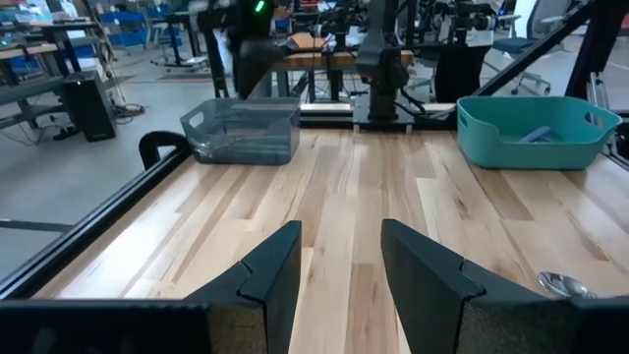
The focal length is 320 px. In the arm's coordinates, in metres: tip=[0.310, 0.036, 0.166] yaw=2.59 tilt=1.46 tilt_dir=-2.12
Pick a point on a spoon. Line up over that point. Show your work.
Spoon: pixel (562, 285)
Where the gripper would land: below the image
Offset right in the image ≈ 0.211 m
Offset up in the image ≈ 0.129 m
Image right, in the arm's axes = (cos(yaw), sin(yaw)) = (cos(2.59), sin(2.59)) = (-0.852, 0.524)
Image up, in the arm's axes = (-sin(yaw), cos(yaw)) = (-0.524, -0.852)
Move = offset right × image right + offset up × image up = 0.211 × (-0.852, 0.524) + 0.129 × (-0.524, -0.852) = (-0.247, 0.001) m
Goal = tip + move = (0.310, 0.036) + (-0.247, 0.001) = (0.063, 0.037) m
Distance to move = √((-0.247)² + 0.001²) = 0.247 m
Already lined up (within 0.02 m)? 0.247 ≥ 0.02, so no
